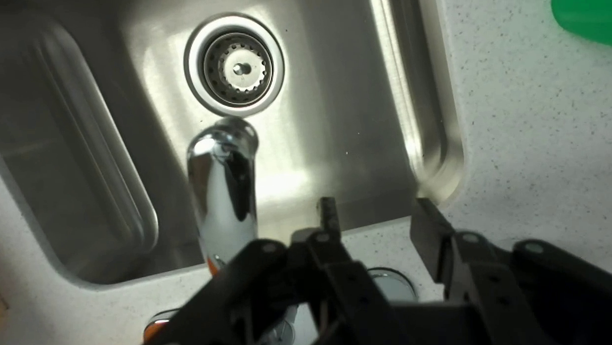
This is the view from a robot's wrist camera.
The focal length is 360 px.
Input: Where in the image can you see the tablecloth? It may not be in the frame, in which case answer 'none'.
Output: none
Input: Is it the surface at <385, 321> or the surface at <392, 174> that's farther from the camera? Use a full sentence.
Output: Depth comparison of the surface at <385, 321> and the surface at <392, 174>: the farther is the surface at <392, 174>.
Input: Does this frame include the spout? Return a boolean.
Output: True
